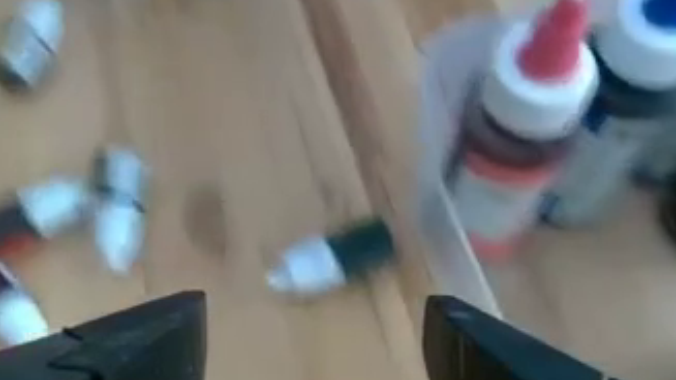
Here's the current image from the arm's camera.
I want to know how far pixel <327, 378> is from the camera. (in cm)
24.0 centimeters
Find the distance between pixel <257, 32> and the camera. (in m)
0.313 meters
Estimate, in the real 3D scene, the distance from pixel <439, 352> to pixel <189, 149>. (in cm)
20.3 centimeters
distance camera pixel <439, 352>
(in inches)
3.9 inches
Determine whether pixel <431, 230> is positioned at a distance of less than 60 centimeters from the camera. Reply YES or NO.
YES
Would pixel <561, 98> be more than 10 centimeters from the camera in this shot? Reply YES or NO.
YES
